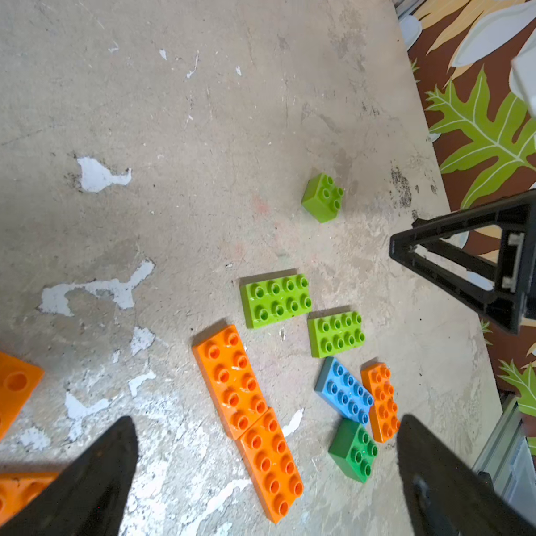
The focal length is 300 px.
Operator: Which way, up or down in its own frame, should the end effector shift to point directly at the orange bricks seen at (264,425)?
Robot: Down
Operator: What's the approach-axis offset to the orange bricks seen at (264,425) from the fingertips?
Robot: About 7.8 cm
